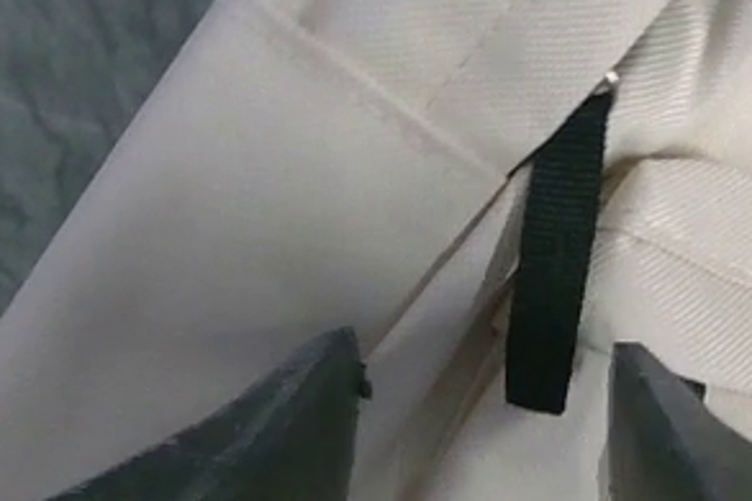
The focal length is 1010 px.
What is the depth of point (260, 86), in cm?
13.9
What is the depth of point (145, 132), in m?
0.138
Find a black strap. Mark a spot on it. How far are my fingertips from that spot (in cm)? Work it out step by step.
Where the fingertips would meet: at (482, 365), depth ≈ 14.9 cm
Black strap: at (563, 193), depth ≈ 14.9 cm
Ahead = object depth - fingertip depth = 14.9 - 14.9 = 0.0 cm
Right of the fingertips ≈ 1.2 cm
Down from the fingertips ≈ -2.5 cm
Distance = √(ahead² + right² + down²) = √(0.0² + 1.2² + (-2.5)²) = 2.8 cm
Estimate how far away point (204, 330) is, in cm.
14.4
